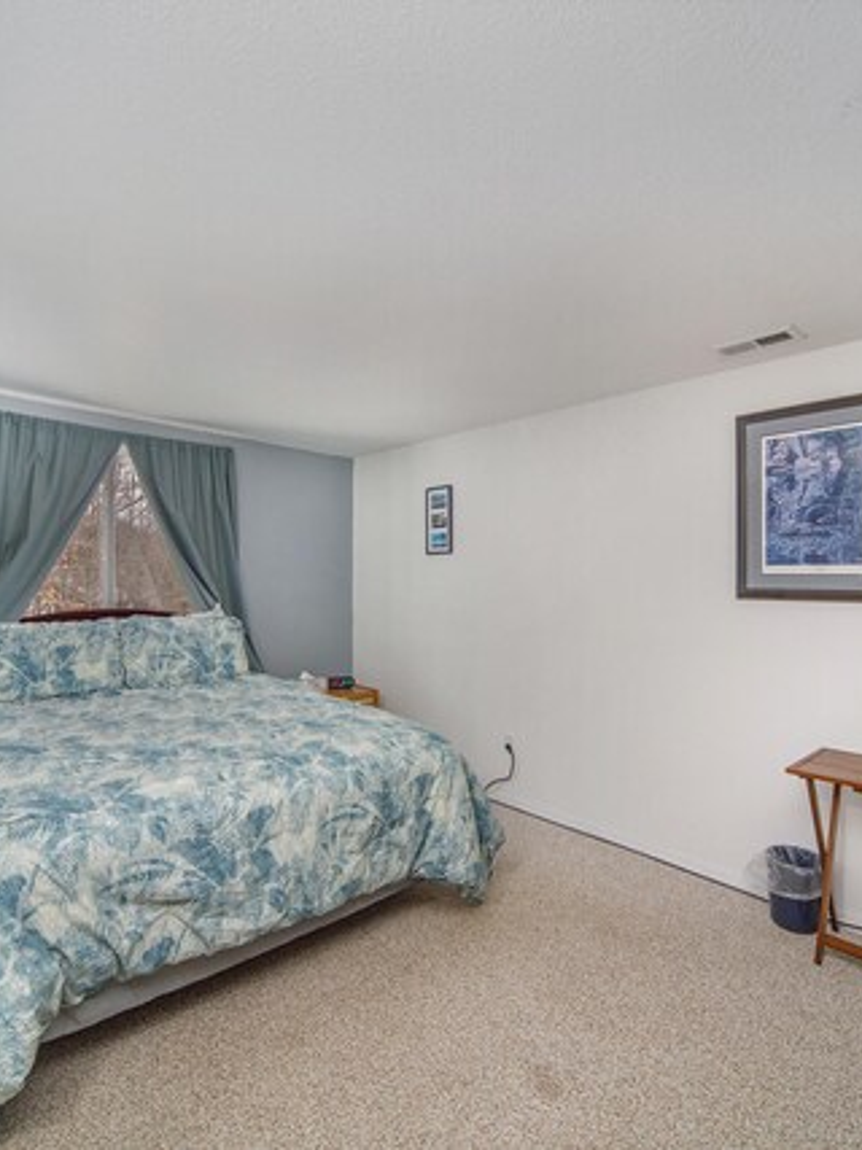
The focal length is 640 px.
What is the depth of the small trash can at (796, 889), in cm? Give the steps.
Edges: (793, 845), (793, 934)
Physical size ≈ 35.1 cm
Size in pixels = 934 - 845 = 89 px
Depth = focal length * physical size / size in pixels = 640 * 35.1 / 89 = 252.4 cm
